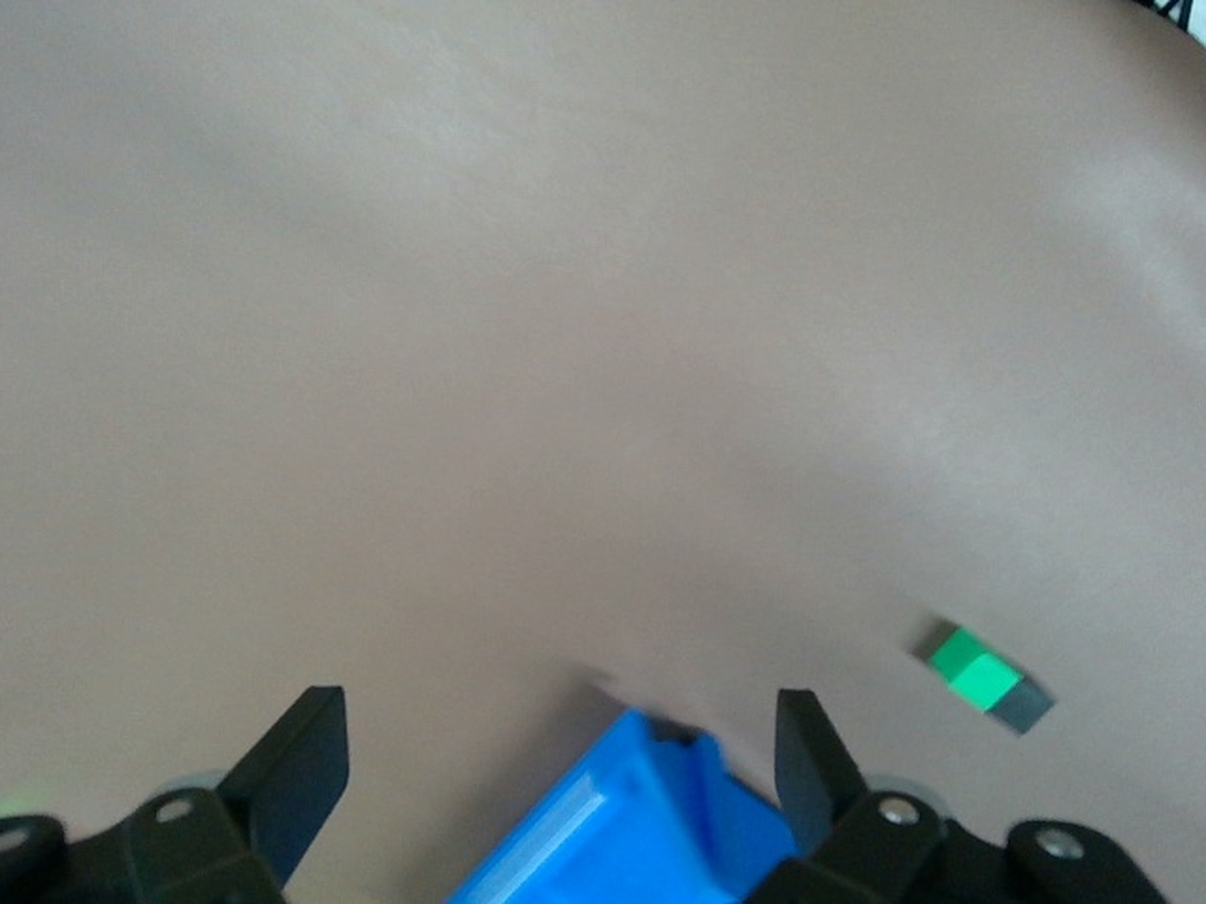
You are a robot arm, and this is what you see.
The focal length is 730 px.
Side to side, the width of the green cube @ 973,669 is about 50 millimeters.
